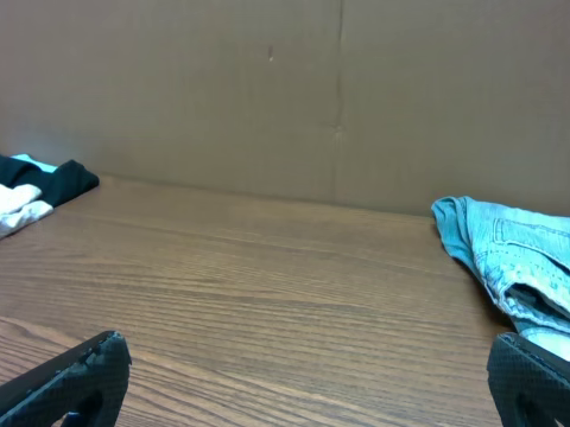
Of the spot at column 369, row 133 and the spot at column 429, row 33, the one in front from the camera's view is the spot at column 429, row 33.
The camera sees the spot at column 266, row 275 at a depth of 46.0 centimetres.
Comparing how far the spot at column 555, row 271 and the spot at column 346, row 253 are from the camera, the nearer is the spot at column 555, row 271.
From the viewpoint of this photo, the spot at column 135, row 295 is 42.6 centimetres away.
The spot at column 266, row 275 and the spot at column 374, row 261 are 13.9 centimetres apart.
